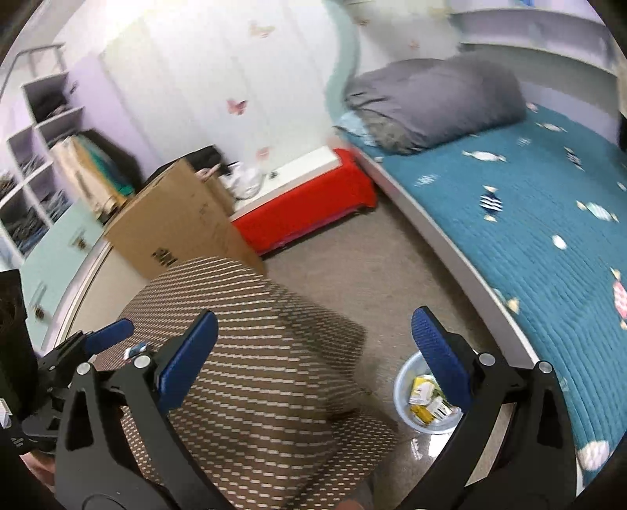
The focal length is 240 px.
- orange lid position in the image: Not in view
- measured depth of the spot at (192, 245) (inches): 37.0
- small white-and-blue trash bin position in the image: (425, 396)
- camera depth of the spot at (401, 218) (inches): 50.7
